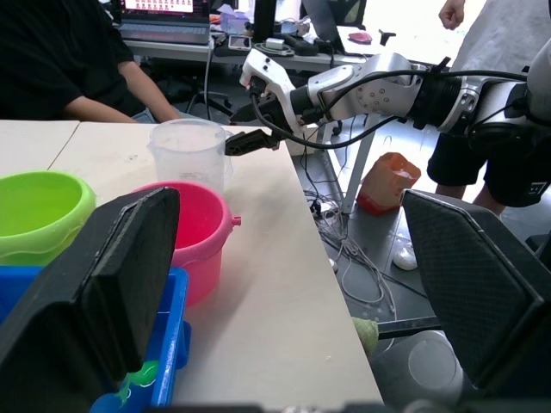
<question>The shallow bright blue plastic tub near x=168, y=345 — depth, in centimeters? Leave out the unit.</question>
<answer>22.8</answer>
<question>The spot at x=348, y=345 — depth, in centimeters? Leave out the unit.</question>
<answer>32.3</answer>
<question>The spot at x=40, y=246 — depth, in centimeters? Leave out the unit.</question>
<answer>29.4</answer>
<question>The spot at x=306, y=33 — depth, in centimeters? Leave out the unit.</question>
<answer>100.5</answer>
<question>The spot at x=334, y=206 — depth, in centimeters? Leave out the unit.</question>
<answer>153.2</answer>
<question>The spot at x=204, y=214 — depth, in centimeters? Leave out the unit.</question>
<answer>36.9</answer>
